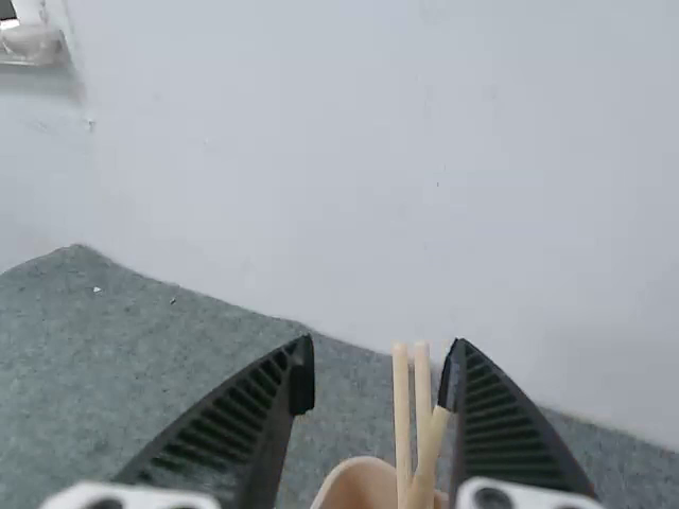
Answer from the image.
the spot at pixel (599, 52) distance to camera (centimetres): 28.0
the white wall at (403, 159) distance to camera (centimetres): 37.2
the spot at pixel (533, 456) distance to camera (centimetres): 8.4
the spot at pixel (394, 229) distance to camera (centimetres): 40.9
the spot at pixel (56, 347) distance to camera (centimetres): 49.5
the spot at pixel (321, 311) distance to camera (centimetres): 49.7
